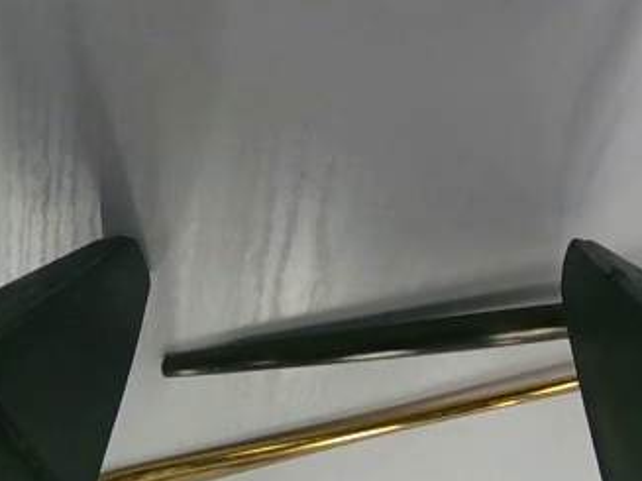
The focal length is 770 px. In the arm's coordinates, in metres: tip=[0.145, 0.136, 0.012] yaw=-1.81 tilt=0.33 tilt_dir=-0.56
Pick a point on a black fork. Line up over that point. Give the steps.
Black fork: at (383, 332)
Where the gripper would land: (346, 232)
Gap right in the picture ≈ 0.007 m
Gap up in the picture ≈ -0.027 m
Picture right, in the arm's axes = (cos(yaw), sin(yaw)) = (cos(-1.81), sin(-1.81)) = (-0.237, -0.972)
Picture up, in the arm's axes = (-sin(yaw), cos(yaw)) = (0.972, -0.237)
Move = gap right × picture right + gap up × picture up = 0.007 × (-0.237, -0.972) + (-0.027) × (0.972, -0.237) = (-0.028, 0.000) m
New position = tip + move = (0.145, 0.136) + (-0.028, 0.000) = (0.117, 0.136) m
Distance to move = √((-0.028)² + 0.000²) = 0.028 m
Lined up already (within 0.02 m)? 0.028 ≥ 0.02, so no
